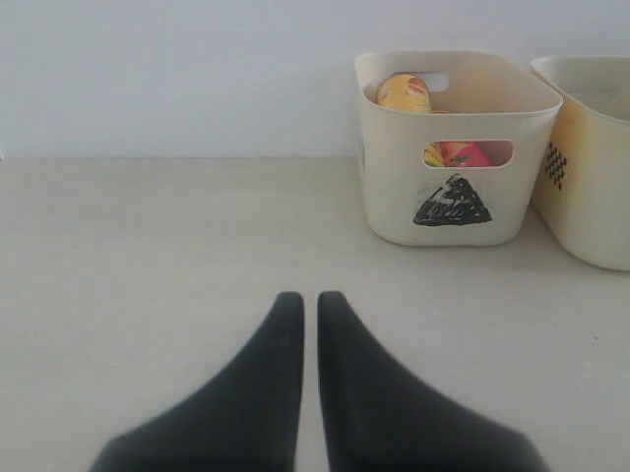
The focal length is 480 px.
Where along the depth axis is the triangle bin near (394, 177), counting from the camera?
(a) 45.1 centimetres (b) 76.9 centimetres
(a) 45.1 centimetres
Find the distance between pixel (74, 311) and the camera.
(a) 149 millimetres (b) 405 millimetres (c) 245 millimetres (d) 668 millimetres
(b) 405 millimetres
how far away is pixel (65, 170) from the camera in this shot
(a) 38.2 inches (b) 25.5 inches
(b) 25.5 inches
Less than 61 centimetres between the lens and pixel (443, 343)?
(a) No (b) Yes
(b) Yes
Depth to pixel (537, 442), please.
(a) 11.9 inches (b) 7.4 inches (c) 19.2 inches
(a) 11.9 inches
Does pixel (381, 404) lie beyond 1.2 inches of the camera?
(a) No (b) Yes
(b) Yes
